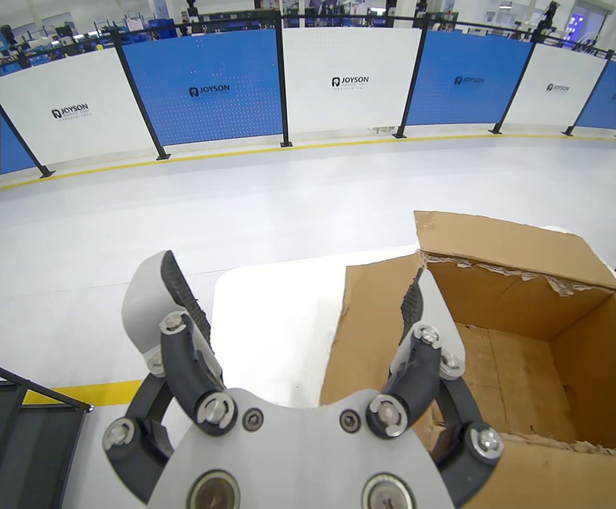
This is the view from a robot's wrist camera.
(1) Determine whether pixel (217, 77) is positioned farther from the camera than pixel (466, 143). (yes/no)
Solution: no
(2) What's the depth of pixel (439, 33) in this frame? Reply in plain English.
Solution: Depth: 211 centimetres.
(3) How far apart, point to point, are pixel (217, 77) and pixel (128, 21)? Reply in plain English.
Solution: approx 255 centimetres
(4) What's the 3D distance pixel (400, 67) to pixel (115, 320)? Reply in plain English.
Solution: They're about 333 centimetres apart.
(5) Tell me the distance from the viewpoint to pixel (400, 67). Reply in plain English.
Solution: 231 centimetres from the camera.
(6) Depth order question: does pixel (128, 21) come after pixel (115, 320) going away from the camera? (yes/no)
Solution: yes
(7) Pixel (386, 110) is how far from the camera? Reply in plain English.
Solution: 262 centimetres, roughly.
